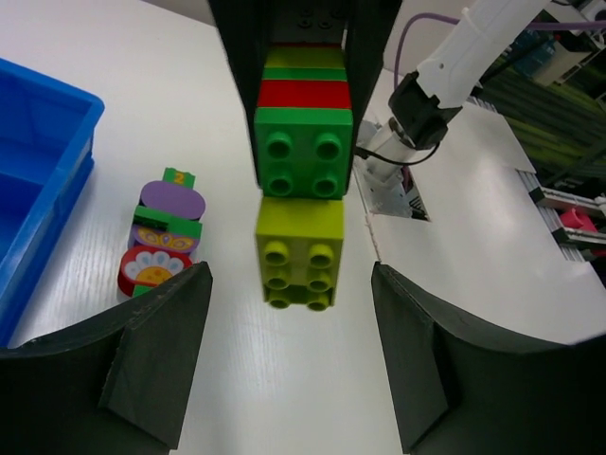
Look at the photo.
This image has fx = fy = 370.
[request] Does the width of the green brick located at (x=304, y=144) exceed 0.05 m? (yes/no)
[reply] No.
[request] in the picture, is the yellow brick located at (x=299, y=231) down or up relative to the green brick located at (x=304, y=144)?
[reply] Down.
